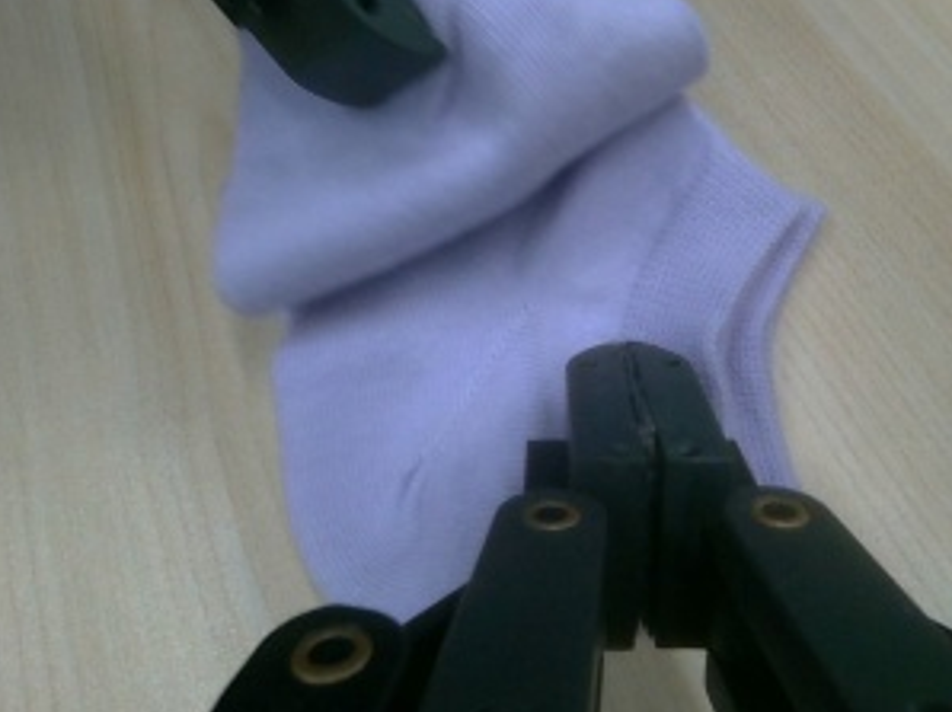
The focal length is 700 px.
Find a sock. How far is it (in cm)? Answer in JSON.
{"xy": [506, 221], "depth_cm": 11.4}
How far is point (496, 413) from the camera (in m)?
0.10
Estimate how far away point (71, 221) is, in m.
0.14
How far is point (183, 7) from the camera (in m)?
0.16
